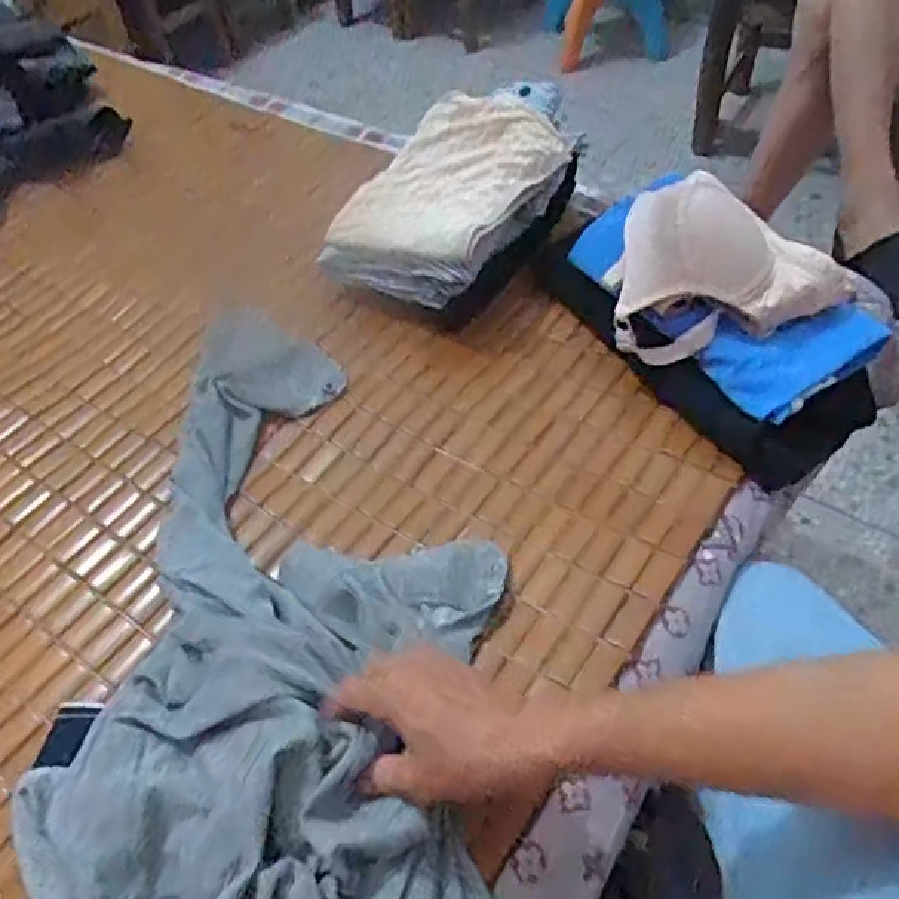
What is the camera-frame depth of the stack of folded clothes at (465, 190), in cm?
78.0
